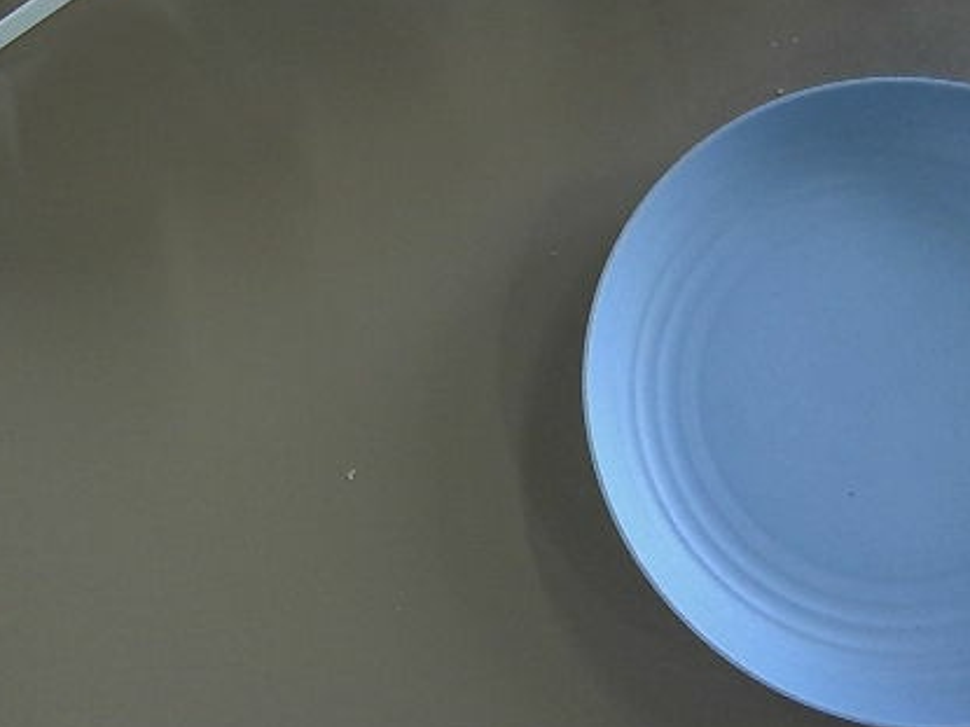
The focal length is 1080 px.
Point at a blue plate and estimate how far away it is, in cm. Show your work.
Position in the image: (863, 347)
Edges: (862, 82), (862, 721)
Apparent size = 721 - 82 = 639 px
Actual size ≈ 22.3 cm
Distance = focal length * actual size / apparent size = 1080 * 22.3 / 639 = 37.7 cm
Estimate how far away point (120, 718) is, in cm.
39.8
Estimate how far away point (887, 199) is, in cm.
40.8
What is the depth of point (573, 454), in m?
0.404
